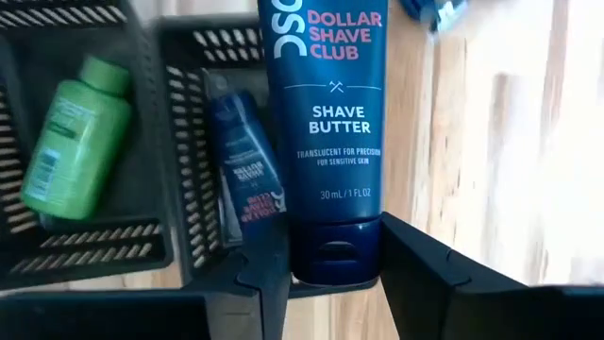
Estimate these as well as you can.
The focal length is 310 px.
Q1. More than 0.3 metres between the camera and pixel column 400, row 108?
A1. No.

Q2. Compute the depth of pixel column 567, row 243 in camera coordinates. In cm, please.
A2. Roughly 24.9 centimetres.

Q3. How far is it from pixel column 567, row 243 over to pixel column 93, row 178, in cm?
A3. Roughly 35.3 centimetres.

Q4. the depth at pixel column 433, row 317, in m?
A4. Roughly 0.065 metres.

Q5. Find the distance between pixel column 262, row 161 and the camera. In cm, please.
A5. Roughly 19.0 centimetres.

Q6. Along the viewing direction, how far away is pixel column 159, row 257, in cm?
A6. Roughly 16.4 centimetres.

